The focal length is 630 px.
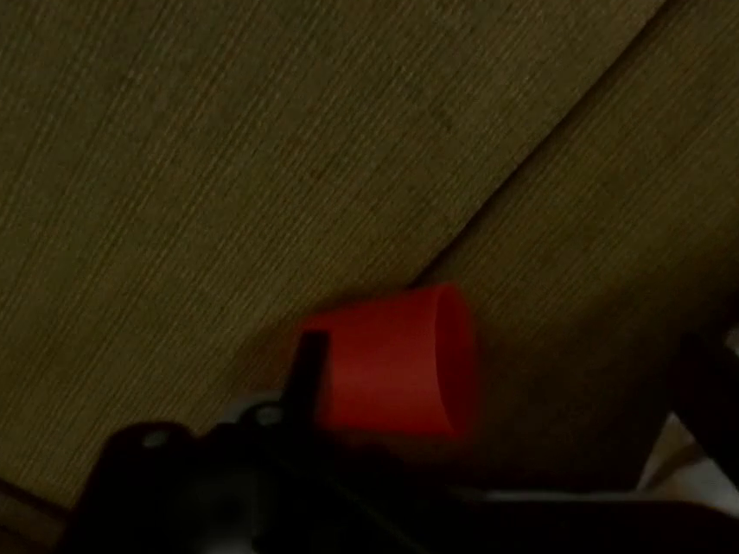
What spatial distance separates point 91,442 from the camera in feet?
1.260

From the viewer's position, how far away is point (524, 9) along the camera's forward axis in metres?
0.279

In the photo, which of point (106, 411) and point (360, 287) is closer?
point (360, 287)

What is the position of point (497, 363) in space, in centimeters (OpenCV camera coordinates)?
(7.2, 4.9, 35.6)

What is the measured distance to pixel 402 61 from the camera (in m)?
0.288

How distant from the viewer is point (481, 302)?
0.342 metres

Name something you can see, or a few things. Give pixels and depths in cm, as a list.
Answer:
- cup (385, 362): 29.7 cm

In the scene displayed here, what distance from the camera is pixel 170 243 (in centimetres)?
32.8

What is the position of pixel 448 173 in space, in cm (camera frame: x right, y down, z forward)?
(3.9, -5.1, 31.2)

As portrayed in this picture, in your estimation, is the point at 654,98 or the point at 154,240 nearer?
the point at 654,98

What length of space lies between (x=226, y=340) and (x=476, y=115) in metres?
0.179

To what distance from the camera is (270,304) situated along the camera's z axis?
1.131 feet

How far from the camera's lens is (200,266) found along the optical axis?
1.095ft

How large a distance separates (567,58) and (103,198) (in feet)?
0.762

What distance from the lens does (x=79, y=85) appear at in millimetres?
295

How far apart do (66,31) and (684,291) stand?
324 millimetres

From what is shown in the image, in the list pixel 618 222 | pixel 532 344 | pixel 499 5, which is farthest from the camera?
pixel 532 344

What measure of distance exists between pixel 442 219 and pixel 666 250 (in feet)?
0.380
